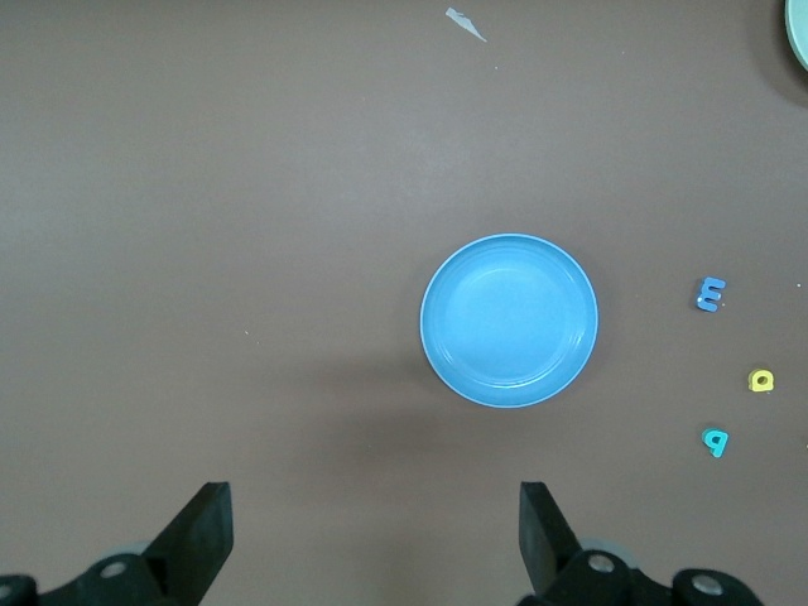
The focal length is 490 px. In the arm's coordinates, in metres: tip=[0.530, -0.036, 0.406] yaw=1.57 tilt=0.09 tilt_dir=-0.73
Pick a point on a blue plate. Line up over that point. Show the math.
Blue plate: at (509, 308)
Going straight down, the gripper lands at: (419, 310)
Error right in the image: about 0.103 m
Error up in the image: about -0.002 m
Image right, in the arm's axes = (cos(yaw), sin(yaw)) = (cos(1.57), sin(1.57)) = (0.001, 1.000)
Image up, in the arm's axes = (-sin(yaw), cos(yaw)) = (-1.000, 0.001)
Move = error right * image right + error up * image up = 0.103 * (0.001, 1.000) + (-0.002) * (-1.000, 0.001) = (0.002, 0.103) m
Goal = tip + move = (0.530, -0.036) + (0.002, 0.103) = (0.532, 0.067) m
Distance to move = sqrt(0.002^2 + 0.103^2) = 0.103 m
Already lined up (within 0.02 m)? 0.103 >= 0.02, so no
